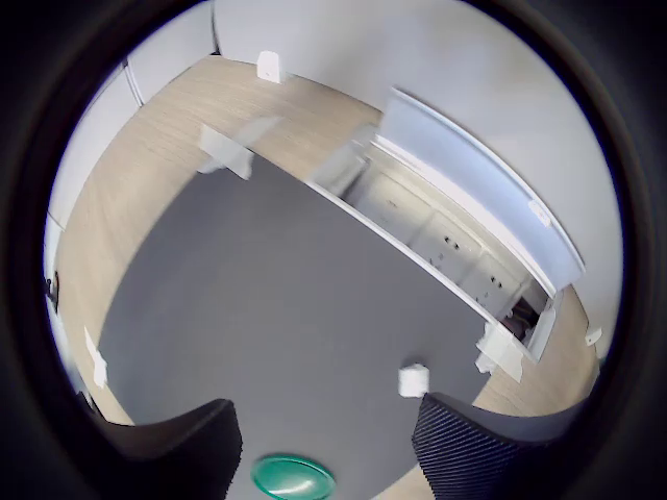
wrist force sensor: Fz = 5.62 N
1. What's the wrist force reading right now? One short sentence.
The wrist force sensor reads 5.62 N.
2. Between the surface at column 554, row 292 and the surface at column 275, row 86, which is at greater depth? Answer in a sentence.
The surface at column 275, row 86 sits farther back.
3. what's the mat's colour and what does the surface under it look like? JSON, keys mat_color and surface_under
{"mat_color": "dark grey", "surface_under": "light wood-look tabletop"}
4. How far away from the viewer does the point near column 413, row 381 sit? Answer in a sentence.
I'd say 22.3 centimetres.
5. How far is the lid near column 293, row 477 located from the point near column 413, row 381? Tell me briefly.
About 16.1 centimetres.
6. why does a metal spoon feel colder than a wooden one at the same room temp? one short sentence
Metal conducts heat away from your hand faster than wood does.
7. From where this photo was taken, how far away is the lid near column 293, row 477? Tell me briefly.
Somewhere near 19.7 centimetres.
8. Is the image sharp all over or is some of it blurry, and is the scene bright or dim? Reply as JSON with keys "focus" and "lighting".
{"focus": "partly blurry", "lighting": "bright"}
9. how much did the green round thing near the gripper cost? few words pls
Can't tell from a photo.
